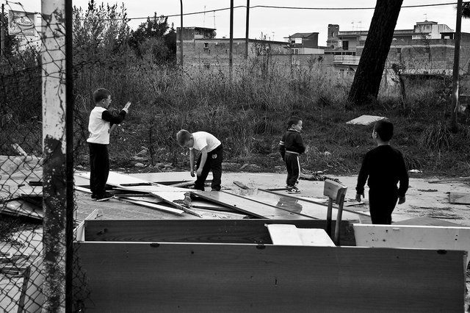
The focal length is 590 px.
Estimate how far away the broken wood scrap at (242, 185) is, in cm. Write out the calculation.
Edge pixels: (233, 181), (248, 189)
Physical span ≈ 28.9 cm
Apparent span = √((248 − 233)² + (189 − 181)²) = 17 px
Depth = focal length × physical span / apparent span = 590 × 28.9 / 17 = 1003.0 cm
